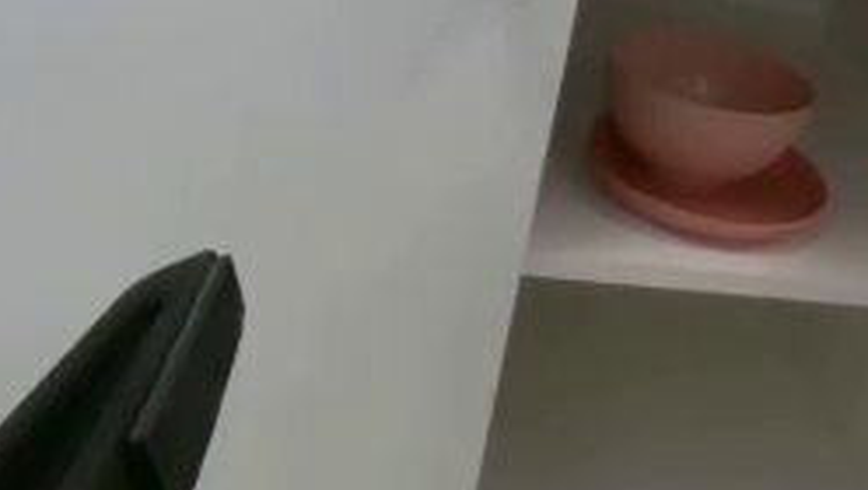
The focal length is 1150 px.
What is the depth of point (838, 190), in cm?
82.1
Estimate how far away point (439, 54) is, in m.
0.568
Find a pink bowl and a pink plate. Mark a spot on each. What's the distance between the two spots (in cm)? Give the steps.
Pink bowl: pixel (701, 131), depth ≈ 71.2 cm
Pink plate: pixel (771, 204), depth ≈ 73.9 cm
Offset in the image plane ≈ 6.3 cm
Depth offset = 73.9 − 71.2 = 2.7 cm
Distance = √(offset in the image plane² + depth offset²) = √(6.3² + 2.7²) = 6.9 cm
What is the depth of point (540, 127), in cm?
60.3
